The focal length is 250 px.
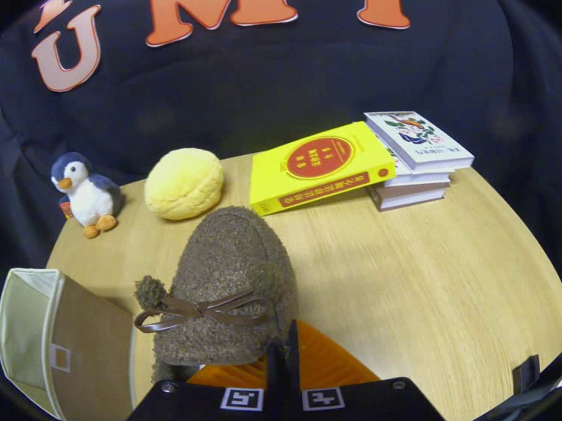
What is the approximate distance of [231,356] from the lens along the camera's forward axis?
9.4 centimetres

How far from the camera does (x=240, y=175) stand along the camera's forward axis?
59.1 centimetres

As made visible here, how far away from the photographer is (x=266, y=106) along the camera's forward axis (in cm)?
58.6

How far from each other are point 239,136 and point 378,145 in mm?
380

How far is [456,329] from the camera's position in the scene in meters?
0.25

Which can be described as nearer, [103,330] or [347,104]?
[103,330]

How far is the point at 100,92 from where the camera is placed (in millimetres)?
490

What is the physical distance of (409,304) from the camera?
11.82 inches

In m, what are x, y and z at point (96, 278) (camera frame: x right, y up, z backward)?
(-0.387, -0.156, -0.398)

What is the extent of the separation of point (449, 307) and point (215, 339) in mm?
343

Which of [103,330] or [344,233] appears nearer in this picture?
[103,330]

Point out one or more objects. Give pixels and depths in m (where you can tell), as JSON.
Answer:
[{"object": "wooden table", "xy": [437, 288], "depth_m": 0.307}, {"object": "yellow book", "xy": [319, 166], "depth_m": 0.453}, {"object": "round yellow plush", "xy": [185, 184], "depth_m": 0.431}, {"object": "storage box", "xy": [57, 346]}, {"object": "penguin plush", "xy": [89, 195], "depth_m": 0.453}, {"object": "brown fuzzy shoe", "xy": [229, 273]}]

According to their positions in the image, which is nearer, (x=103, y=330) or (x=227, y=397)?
(x=227, y=397)

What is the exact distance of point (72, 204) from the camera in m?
0.44

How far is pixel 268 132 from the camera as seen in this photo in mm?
646

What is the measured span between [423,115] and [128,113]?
33.38 inches

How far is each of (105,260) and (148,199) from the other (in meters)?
0.19

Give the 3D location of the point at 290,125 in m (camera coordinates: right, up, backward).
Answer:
(0.026, 0.260, -0.631)
